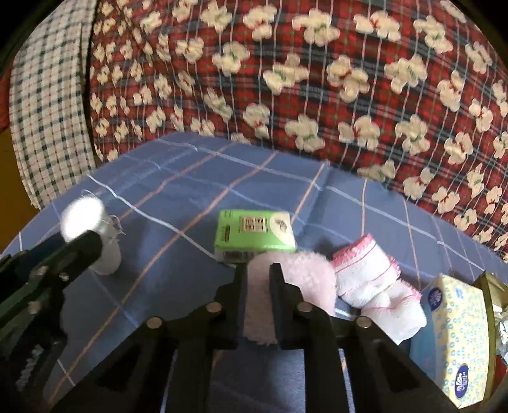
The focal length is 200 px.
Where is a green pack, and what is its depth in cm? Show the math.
Position in the image: (246, 234)
Edges: (216, 236), (293, 236)
Size in pixels = 293 − 216 = 77 px
Actual size ≈ 6.6 cm
Depth = focal length × actual size / size in pixels = 200 × 6.6 / 77 = 17.1 cm
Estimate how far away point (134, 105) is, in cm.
44.1
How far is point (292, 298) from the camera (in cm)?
8.7
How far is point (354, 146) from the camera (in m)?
0.30
